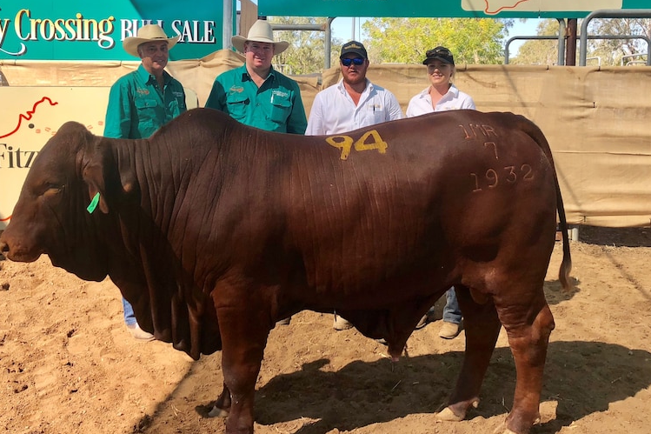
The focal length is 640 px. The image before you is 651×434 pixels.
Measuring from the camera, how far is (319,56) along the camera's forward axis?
45.7m

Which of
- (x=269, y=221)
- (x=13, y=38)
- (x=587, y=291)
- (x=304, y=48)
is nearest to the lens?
(x=269, y=221)

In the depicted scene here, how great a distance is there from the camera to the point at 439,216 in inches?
131

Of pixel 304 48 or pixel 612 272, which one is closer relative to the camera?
pixel 612 272

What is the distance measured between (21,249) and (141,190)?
620 mm

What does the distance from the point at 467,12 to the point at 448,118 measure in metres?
5.60

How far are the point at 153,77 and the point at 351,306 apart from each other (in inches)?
91.8

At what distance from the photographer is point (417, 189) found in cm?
327

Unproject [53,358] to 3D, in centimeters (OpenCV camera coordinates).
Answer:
(-190, 99, 443)

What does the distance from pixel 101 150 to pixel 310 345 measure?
2.37 m

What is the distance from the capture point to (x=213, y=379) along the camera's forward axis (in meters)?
4.26

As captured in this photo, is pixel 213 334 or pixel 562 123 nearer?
pixel 213 334

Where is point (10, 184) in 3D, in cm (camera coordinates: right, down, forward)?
(-351, -36, 703)

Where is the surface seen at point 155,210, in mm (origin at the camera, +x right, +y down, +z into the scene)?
(-853, -30, 3176)

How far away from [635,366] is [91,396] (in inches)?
143

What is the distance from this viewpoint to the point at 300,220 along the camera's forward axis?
10.4ft

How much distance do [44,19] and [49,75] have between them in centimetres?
322

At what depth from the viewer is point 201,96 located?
798 centimetres

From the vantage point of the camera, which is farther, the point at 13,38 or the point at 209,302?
the point at 13,38

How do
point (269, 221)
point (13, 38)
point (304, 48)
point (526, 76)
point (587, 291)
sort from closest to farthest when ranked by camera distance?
point (269, 221) < point (587, 291) < point (526, 76) < point (13, 38) < point (304, 48)

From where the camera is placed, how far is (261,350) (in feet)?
10.6

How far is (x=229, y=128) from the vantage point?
10.9 feet

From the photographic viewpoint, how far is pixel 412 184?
129 inches
